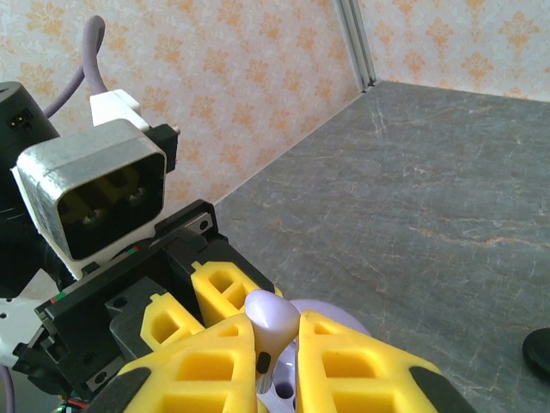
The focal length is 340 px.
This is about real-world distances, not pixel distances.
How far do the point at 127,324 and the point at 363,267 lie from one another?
35.6cm

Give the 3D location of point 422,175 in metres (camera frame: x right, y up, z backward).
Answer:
(0.222, 0.043, -0.517)

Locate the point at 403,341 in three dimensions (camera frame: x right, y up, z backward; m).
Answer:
(0.132, -0.145, -0.353)

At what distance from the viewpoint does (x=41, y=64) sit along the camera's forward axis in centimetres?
54.4

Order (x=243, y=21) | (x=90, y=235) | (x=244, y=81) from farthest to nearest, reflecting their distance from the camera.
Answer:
(x=244, y=81)
(x=243, y=21)
(x=90, y=235)

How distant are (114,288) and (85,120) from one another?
22.34 inches

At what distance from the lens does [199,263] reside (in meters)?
0.156

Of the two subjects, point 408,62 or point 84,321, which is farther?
point 408,62

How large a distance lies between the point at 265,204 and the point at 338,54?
0.438 meters

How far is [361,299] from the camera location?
40.9cm

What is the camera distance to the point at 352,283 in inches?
16.91

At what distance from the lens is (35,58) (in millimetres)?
537

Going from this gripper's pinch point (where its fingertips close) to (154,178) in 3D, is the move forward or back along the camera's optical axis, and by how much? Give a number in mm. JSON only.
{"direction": "forward", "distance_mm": 35}

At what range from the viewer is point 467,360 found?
316 millimetres

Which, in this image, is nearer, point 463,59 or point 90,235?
point 90,235

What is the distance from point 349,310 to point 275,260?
0.490ft

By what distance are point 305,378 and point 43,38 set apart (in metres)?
0.674

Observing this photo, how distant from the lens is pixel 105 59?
58.4 cm

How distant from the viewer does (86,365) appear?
15.3cm

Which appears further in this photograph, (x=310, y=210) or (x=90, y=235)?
(x=310, y=210)

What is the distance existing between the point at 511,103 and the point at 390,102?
22.3cm

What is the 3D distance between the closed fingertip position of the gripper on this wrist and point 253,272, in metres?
0.067

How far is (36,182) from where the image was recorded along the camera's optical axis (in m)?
0.102

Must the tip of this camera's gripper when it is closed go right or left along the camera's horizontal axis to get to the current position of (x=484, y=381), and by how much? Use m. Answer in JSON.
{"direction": "right", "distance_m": 0.185}

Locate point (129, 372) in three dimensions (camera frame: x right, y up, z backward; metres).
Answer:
(-0.027, -0.031, -0.061)

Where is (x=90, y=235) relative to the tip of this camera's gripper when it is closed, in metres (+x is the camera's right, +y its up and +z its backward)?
(-0.069, 0.024, -0.029)

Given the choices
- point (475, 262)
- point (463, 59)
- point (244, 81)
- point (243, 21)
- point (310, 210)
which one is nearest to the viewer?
point (475, 262)
